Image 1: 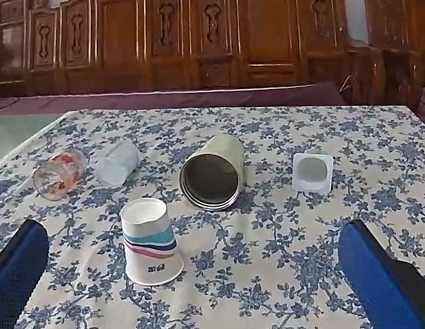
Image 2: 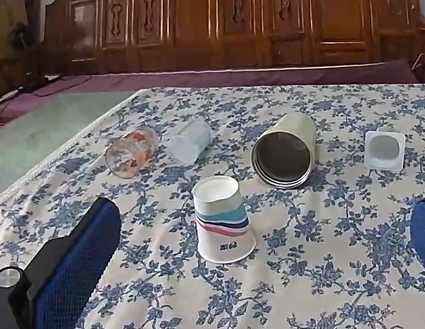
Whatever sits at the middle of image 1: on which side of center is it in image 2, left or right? right
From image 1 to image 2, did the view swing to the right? no
